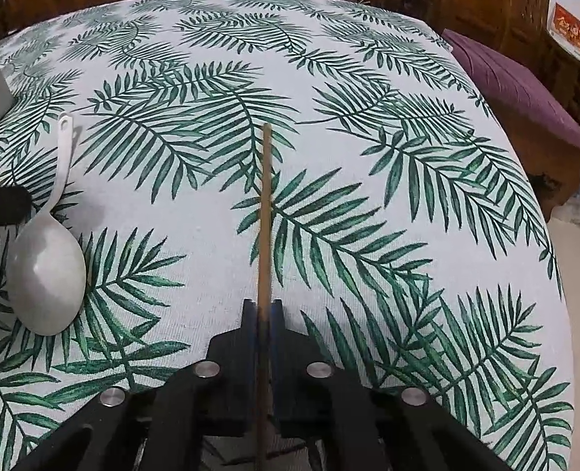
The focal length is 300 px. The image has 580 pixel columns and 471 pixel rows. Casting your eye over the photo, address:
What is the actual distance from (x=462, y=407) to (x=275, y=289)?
0.111 meters

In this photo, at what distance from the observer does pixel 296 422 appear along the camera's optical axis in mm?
67

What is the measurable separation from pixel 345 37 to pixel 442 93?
0.500 ft

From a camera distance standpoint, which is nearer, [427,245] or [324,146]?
[427,245]

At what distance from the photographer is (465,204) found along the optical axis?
18.2 cm

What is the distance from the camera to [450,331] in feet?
0.437

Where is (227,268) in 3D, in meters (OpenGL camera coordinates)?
(-0.029, -0.016, -0.142)

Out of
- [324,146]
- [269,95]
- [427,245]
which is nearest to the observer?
[427,245]

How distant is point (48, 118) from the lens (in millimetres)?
204

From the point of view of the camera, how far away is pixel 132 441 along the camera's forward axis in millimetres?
57

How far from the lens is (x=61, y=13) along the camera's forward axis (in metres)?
0.940

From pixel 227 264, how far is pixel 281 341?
0.058 m

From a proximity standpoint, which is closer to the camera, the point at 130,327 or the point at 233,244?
the point at 130,327

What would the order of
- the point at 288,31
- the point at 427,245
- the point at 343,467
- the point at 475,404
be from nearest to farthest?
1. the point at 343,467
2. the point at 475,404
3. the point at 427,245
4. the point at 288,31

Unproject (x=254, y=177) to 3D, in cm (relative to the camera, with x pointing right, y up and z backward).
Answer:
(-2.1, 3.4, -17.6)

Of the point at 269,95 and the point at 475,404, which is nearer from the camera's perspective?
the point at 475,404

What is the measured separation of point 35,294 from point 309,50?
335 millimetres

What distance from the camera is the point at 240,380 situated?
0.077 m

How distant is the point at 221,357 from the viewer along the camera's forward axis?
3.38 inches

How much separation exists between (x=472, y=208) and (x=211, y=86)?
226 millimetres

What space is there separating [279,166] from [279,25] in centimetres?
29.3

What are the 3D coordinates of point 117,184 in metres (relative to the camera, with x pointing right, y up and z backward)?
(-0.106, 0.032, -0.164)

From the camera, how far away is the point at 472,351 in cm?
12.8
